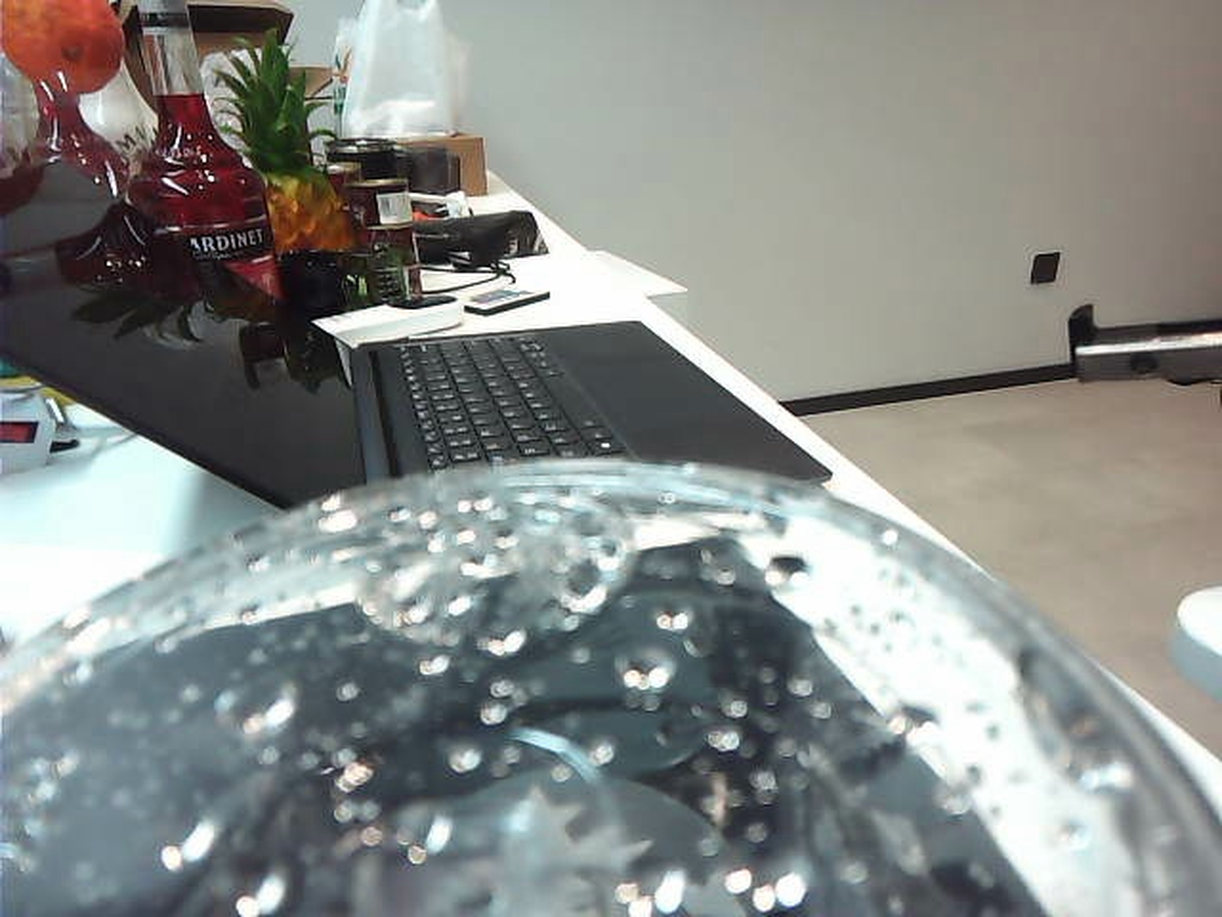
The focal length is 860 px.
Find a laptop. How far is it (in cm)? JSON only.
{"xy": [587, 390], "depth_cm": 54.6}
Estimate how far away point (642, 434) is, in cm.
47.9
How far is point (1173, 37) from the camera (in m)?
2.27
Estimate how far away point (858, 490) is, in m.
0.44
